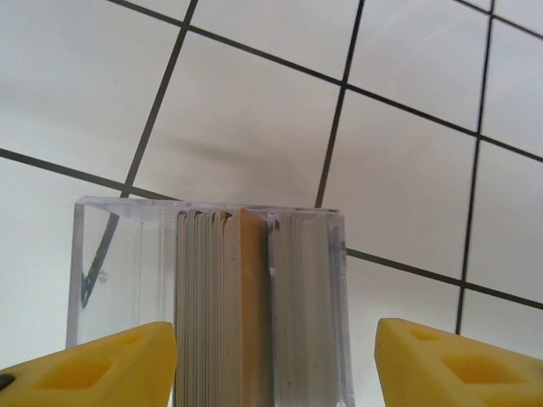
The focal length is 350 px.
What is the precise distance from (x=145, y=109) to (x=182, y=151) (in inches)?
1.17

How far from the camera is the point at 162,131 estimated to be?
0.603 feet

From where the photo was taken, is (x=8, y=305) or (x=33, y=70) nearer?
(x=8, y=305)

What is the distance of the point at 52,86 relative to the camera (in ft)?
0.574

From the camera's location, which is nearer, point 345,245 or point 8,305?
point 8,305

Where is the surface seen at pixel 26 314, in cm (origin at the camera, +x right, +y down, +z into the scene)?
(-11.0, 5.0, 15.3)

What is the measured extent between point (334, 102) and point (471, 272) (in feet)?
0.438

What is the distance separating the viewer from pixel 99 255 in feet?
0.538

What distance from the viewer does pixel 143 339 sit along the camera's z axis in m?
0.077

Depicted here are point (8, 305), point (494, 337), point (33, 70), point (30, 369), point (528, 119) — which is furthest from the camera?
point (528, 119)

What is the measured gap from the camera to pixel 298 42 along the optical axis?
0.215 meters

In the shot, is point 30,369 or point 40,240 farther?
point 40,240

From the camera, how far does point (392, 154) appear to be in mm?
215

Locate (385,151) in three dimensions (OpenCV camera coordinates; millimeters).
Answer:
(70, -32, 214)

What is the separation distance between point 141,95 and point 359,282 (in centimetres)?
15.6

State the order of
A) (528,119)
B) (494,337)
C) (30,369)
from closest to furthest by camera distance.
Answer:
(30,369) < (494,337) < (528,119)

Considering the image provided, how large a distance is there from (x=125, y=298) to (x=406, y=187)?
16.9cm

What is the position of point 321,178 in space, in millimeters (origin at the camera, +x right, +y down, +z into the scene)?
(28, -14, 200)

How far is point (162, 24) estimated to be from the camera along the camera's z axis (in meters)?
0.196

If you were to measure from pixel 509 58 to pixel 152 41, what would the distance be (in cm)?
24.8

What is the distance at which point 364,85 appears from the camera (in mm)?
220

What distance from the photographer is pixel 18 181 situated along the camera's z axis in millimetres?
163

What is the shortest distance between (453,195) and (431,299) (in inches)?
2.65
